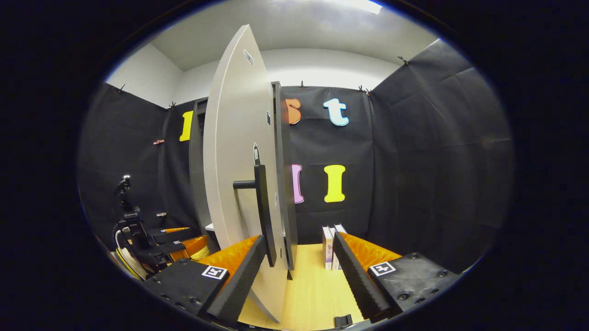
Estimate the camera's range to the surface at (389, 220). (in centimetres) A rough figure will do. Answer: Estimated at 83 cm.
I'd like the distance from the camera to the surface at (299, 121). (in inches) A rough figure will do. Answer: It's about 43 in away.
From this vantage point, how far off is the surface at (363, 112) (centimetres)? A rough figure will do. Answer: I'd estimate 111 cm.
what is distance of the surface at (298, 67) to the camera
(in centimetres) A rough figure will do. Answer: About 117 cm from the camera.
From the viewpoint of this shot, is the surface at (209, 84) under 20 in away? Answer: No
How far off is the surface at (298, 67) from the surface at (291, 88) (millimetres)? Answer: Looks like 383 mm.
